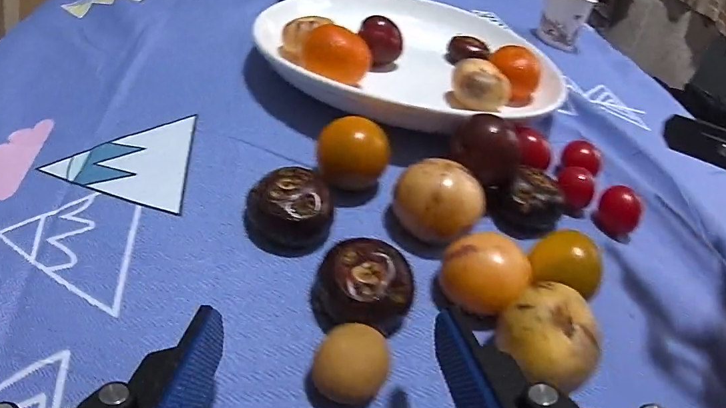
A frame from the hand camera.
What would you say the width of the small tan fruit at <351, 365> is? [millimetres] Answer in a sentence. Width-wise, the small tan fruit at <351, 365> comes in at 26 millimeters.
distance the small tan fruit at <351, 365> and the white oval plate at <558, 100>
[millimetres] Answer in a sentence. The distance of the small tan fruit at <351, 365> from the white oval plate at <558, 100> is about 238 millimeters.
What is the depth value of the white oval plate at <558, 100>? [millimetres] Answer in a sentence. The photo places the white oval plate at <558, 100> at a depth of 251 millimeters.
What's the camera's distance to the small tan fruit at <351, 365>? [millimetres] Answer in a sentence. The distance between the camera and the small tan fruit at <351, 365> comes out to 128 millimeters.
